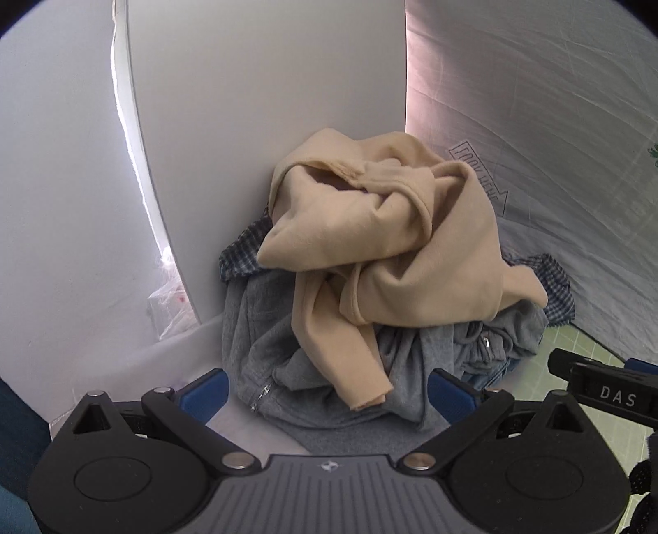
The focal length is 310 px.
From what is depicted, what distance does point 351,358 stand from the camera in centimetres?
21.8

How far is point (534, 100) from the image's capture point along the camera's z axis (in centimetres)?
28.4

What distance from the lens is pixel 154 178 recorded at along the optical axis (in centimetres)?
22.6

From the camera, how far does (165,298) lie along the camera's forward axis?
0.30 meters

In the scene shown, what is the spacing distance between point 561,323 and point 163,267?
1.894 ft

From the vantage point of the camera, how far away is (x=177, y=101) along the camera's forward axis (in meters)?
0.20

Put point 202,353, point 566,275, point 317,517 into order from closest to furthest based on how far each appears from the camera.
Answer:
1. point 317,517
2. point 202,353
3. point 566,275

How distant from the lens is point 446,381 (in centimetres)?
11.7

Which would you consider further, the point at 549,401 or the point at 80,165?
the point at 80,165

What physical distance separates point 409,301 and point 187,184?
0.22 m

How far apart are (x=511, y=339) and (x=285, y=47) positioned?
392 mm

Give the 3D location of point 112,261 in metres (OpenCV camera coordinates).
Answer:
(-0.228, -0.039, 0.266)

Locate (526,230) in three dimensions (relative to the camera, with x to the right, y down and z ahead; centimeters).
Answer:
(33.4, -11.6, 43.0)

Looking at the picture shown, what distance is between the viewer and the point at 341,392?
0.21m

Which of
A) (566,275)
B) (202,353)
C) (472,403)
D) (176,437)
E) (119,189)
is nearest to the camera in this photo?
(176,437)

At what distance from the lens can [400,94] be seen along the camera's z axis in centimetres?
38.3

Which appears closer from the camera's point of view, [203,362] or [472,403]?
[472,403]

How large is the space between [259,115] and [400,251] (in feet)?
0.67

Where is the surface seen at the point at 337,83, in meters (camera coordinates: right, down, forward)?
(0.011, -0.259, 0.302)

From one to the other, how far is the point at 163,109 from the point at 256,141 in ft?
0.34

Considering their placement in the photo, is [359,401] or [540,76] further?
[540,76]

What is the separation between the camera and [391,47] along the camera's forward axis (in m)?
0.32

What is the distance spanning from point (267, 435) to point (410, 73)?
21.14 inches
